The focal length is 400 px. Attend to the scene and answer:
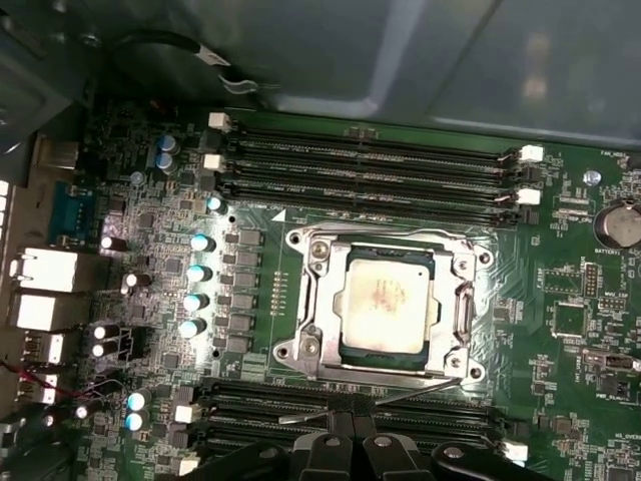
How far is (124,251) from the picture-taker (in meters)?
0.20

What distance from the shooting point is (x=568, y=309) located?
0.20m

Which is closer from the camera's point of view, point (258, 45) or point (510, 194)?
point (258, 45)

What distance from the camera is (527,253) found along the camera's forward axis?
7.76 inches

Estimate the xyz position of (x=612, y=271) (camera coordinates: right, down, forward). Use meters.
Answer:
(0.147, 0.013, 0.197)

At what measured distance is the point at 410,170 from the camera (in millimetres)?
195

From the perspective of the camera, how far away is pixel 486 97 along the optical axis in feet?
0.55

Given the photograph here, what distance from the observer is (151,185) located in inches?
7.82

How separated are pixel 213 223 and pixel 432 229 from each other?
0.352 ft

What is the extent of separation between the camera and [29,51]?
12.8cm

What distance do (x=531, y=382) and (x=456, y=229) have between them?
3.27 inches

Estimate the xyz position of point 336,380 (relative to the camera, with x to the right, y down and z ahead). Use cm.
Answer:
(0.7, 6.5, 19.1)

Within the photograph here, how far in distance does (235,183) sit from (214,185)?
0.02 metres

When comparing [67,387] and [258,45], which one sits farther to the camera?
[67,387]

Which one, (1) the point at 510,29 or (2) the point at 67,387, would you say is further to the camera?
(2) the point at 67,387

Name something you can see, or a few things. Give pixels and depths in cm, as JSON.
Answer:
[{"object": "thin lever", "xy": [427, 390], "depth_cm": 19.0}, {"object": "cpu cover", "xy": [463, 314], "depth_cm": 18.9}]

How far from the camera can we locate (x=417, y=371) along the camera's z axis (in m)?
0.19

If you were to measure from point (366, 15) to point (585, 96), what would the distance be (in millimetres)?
98
